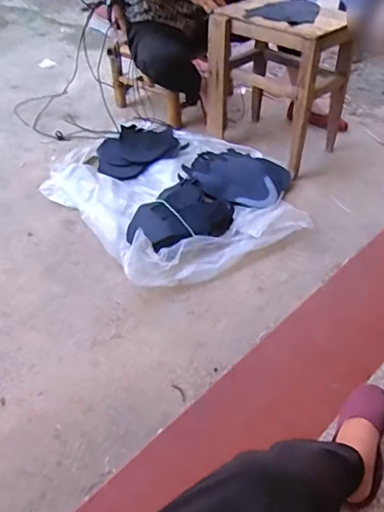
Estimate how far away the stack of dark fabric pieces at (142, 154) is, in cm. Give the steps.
Opposite edges: (97, 170), (172, 129)
Physical size ≈ 29.2 cm
Size in pixels = √((172 - 97)² + (170 - 129)²) = 85 px
Focal length ≈ 480 px
Depth = focal length · physical size / size in pixels = 480 · 29.2 / 85 = 164.9 cm
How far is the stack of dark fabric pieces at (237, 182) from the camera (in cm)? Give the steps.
Opposite edges: (183, 166), (283, 195)
Physical size ≈ 31.9 cm
Size in pixels = √((283 - 183)² + (195 - 166)²) = 104 px
Depth = focal length · physical size / size in pixels = 480 · 31.9 / 104 = 147.2 cm
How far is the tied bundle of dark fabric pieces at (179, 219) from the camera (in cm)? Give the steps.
Opposite edges: (126, 235), (233, 208)
Physical size ≈ 30.2 cm
Size in pixels = √((233 - 126)² + (235 - 208)²) = 110 px
Depth = focal length · physical size / size in pixels = 480 · 30.2 / 110 = 131.8 cm
